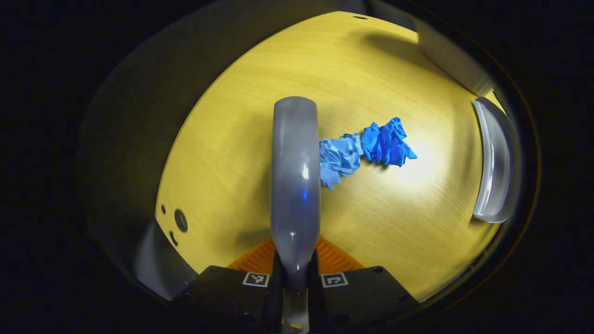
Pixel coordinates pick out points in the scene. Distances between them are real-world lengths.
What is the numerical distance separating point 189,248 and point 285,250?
10.34 inches

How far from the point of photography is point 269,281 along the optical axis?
0.06m

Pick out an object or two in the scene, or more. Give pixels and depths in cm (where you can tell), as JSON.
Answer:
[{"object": "small broom", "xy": [295, 176], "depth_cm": 10.5}, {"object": "desktop", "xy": [222, 153]}]

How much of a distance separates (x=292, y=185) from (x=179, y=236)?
0.30 m

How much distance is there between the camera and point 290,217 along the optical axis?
98mm

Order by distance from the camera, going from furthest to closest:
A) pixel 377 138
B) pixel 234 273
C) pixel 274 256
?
1. pixel 377 138
2. pixel 274 256
3. pixel 234 273

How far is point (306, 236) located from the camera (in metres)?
0.10

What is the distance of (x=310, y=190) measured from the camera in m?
0.10

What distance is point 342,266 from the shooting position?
76mm

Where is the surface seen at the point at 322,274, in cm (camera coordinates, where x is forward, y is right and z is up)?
(6.9, 1.6, -7.4)

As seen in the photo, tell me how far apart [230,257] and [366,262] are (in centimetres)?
19.5

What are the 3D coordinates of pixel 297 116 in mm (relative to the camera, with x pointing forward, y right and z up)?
(114, 0, 50)

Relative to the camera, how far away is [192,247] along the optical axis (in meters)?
0.20

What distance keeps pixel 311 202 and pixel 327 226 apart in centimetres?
6.5

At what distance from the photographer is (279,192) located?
0.10 meters

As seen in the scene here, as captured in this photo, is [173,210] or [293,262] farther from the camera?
[173,210]

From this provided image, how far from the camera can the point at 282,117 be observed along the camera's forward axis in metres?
0.11

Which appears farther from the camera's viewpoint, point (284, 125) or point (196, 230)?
point (196, 230)
